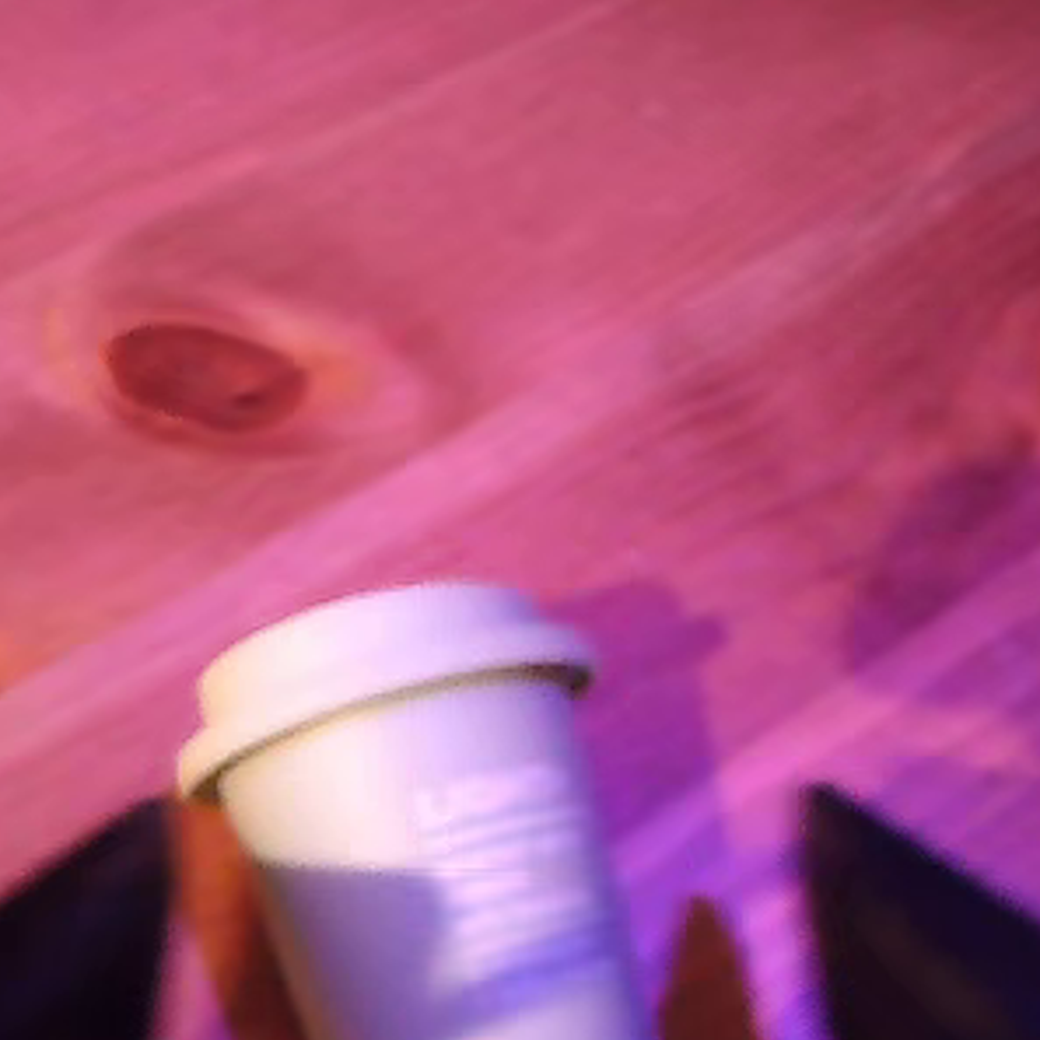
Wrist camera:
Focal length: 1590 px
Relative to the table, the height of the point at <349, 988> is 2.2 cm.
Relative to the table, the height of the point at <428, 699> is 3.2 cm.
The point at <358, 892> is 2.6 cm above the table.
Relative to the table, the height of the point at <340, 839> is 2.7 cm.
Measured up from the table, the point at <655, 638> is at 0.0 cm.
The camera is 14.0 cm above the table.
